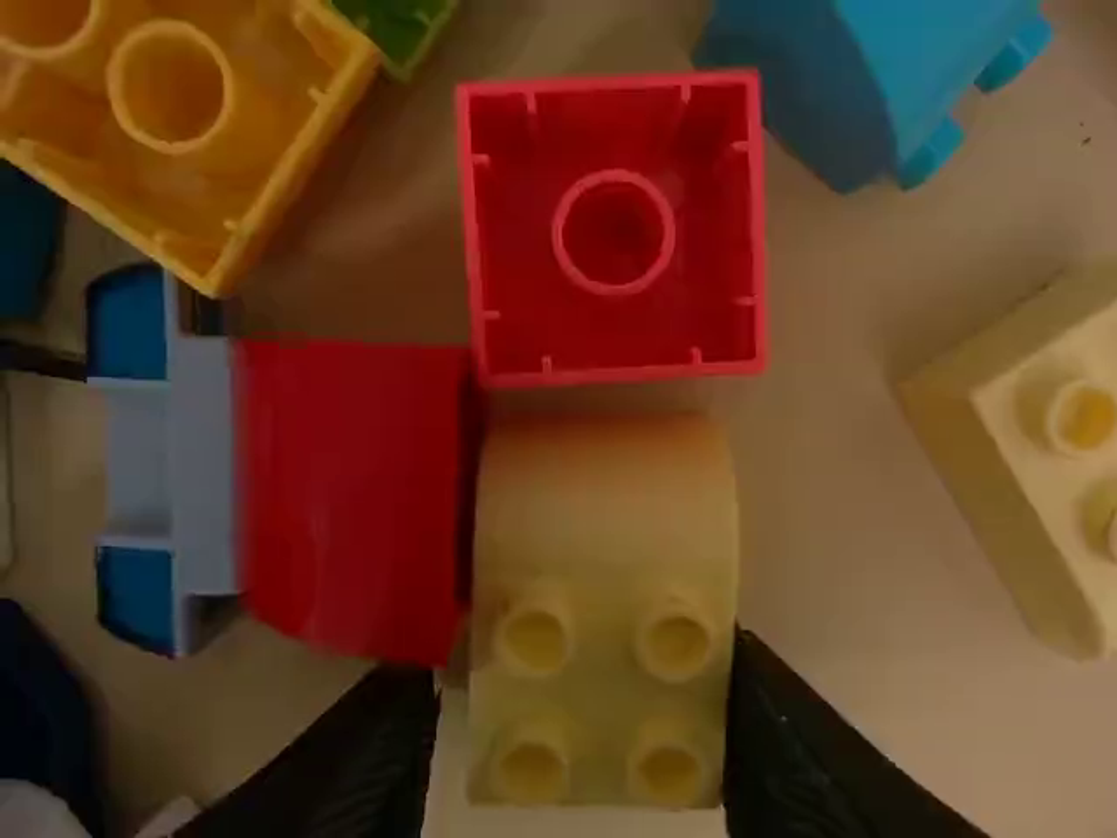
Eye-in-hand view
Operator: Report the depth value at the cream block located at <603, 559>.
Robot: roughly 7.8 centimeters
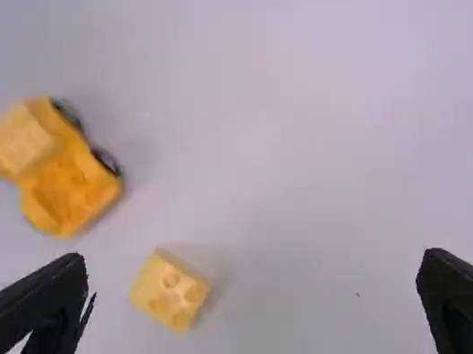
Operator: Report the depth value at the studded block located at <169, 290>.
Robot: roughly 21.7 centimeters
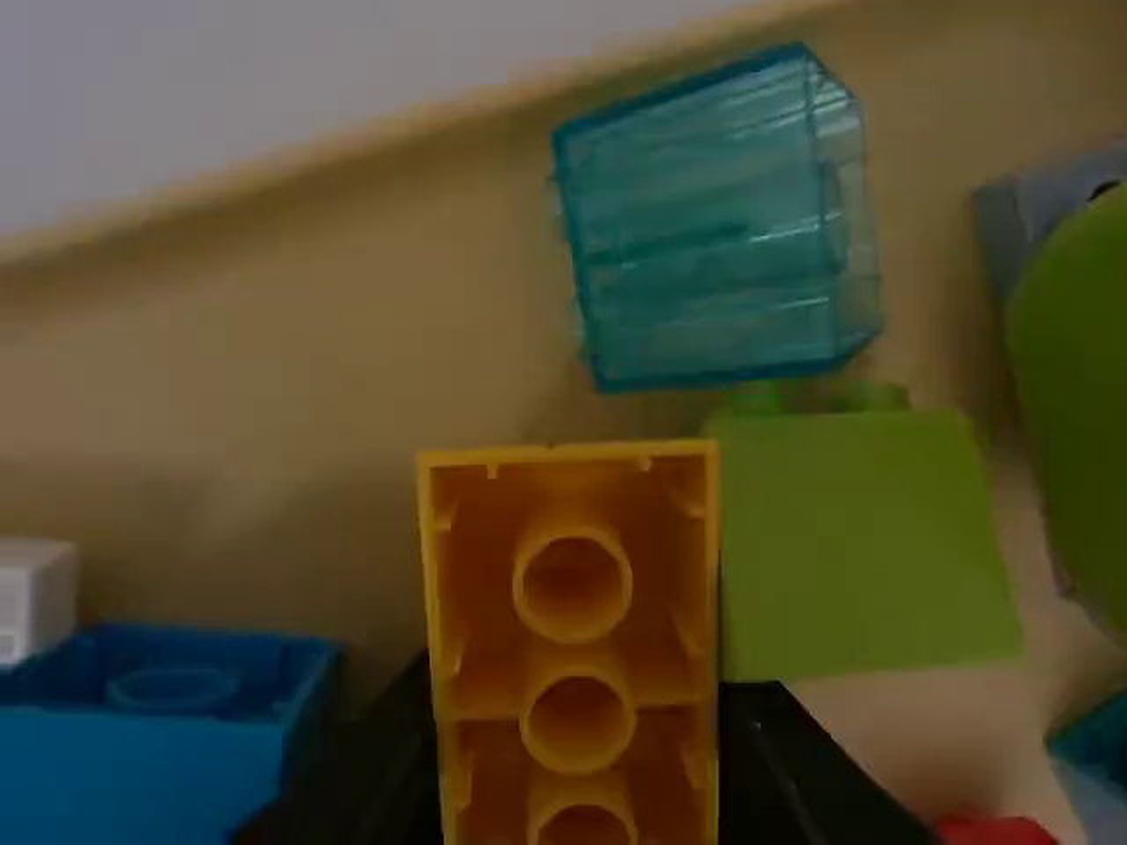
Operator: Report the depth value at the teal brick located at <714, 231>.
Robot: roughly 8.0 centimeters
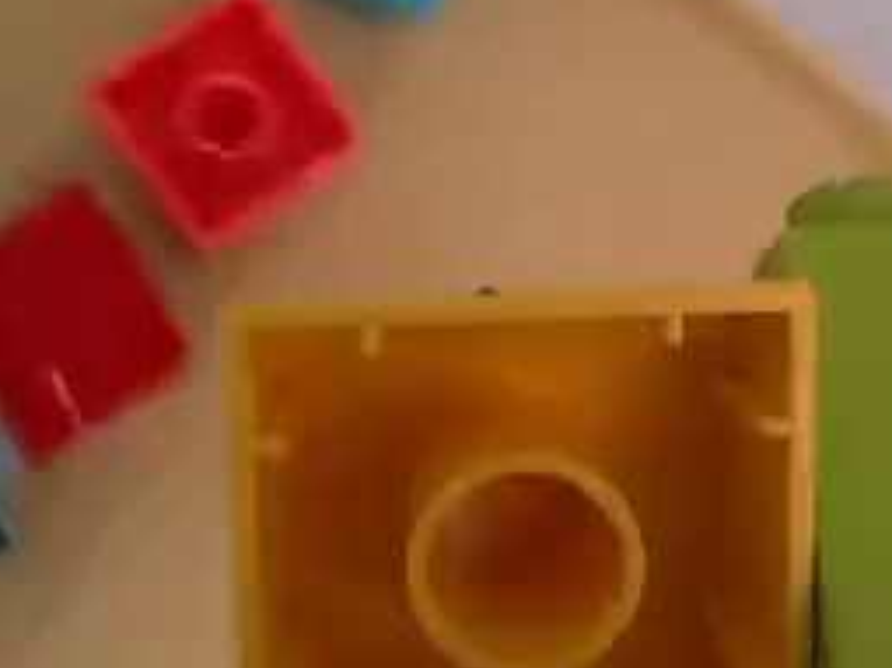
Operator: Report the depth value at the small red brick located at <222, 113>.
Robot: roughly 21.8 centimeters
